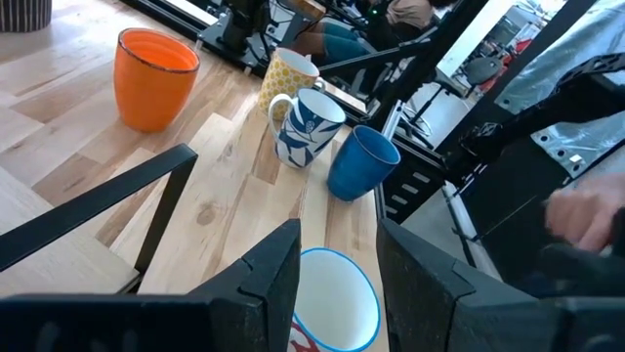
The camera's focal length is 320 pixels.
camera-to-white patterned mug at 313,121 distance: 454 millimetres
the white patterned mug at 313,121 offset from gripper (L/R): left 13 millimetres
